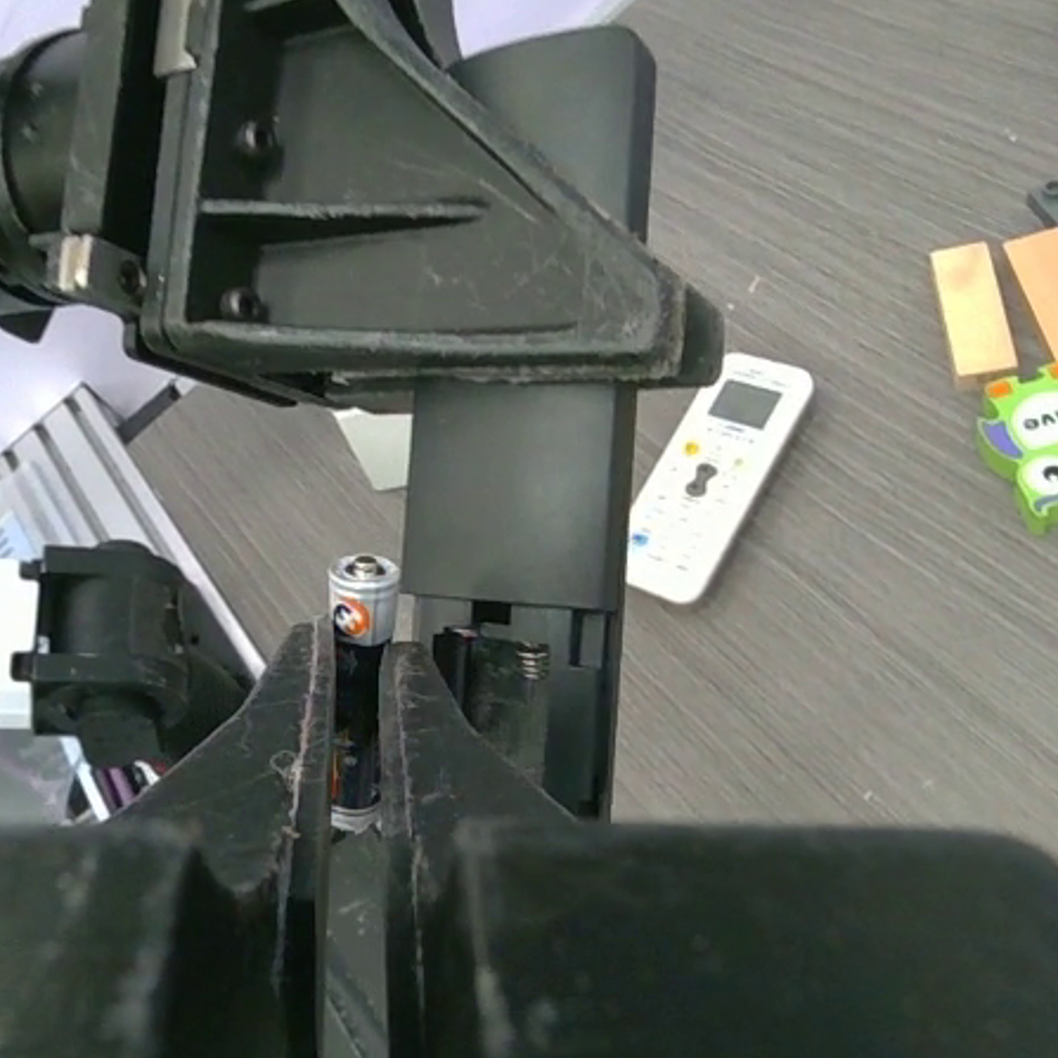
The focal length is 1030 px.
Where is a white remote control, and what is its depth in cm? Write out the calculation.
Pixel: (689, 510)
Endpoints: (666, 449), (755, 499)
Apparent size = √((755 - 666)² + (499 - 449)²) = 102 px
Actual size ≈ 4.9 cm
Distance from the camera = focal length · actual size / apparent size = 1030 · 4.9 / 102 = 49.5 cm
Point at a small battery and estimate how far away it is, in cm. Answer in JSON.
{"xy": [363, 576], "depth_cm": 13.8}
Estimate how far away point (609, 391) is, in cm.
16.1
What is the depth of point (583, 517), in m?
0.16
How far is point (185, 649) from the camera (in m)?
0.47
